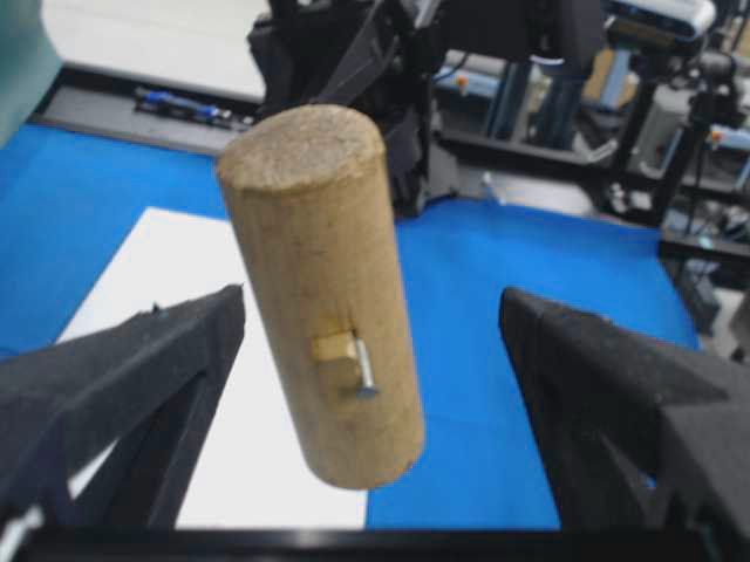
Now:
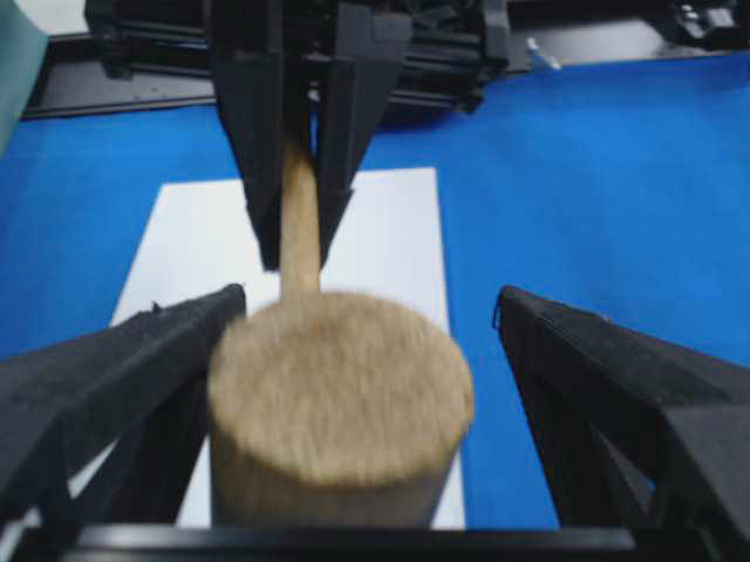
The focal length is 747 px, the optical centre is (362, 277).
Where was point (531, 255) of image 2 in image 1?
[455, 343]
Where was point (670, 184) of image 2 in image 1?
hidden
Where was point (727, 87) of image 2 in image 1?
[635, 254]
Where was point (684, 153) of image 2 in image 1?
[593, 296]
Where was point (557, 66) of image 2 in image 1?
[503, 201]
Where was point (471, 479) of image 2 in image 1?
[373, 504]
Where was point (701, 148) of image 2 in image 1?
[606, 294]
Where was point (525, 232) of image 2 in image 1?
[453, 324]
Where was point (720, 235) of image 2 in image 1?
hidden
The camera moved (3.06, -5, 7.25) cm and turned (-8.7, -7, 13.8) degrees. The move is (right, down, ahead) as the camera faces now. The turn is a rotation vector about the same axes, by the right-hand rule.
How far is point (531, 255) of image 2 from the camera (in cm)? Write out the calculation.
In image 1: (455, 343)
Lens distortion: small
Without the rotation = (455, 343) rotated by (8.7, 7, -13.8) degrees = (549, 195)
Parallax in y = 195 - 255 = -60 px
Pixels from centre = 195 - 277 = -82 px
Depth = (focal length * move down - pixels from centre * move ahead) / parallax = (747 * (-5) - (-82) * 7.25) / (-60) = (-3735 - (-594.5)) / (-60) = -3140.5 / (-60) = 52.3 cm
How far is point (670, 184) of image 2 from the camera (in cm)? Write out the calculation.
In image 1: hidden, so can't triangulate
Depth ~ 56.5 cm
